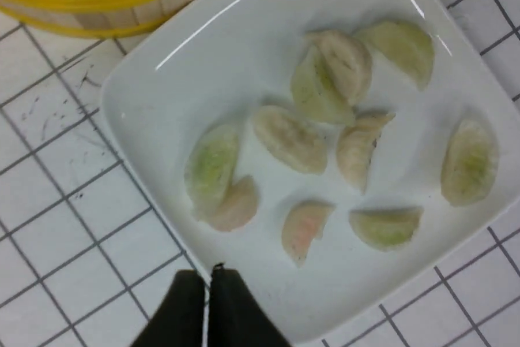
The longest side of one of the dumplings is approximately 5.8 centimeters.
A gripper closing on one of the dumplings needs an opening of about 3.1 centimeters.
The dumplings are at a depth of 34.6 centimeters.
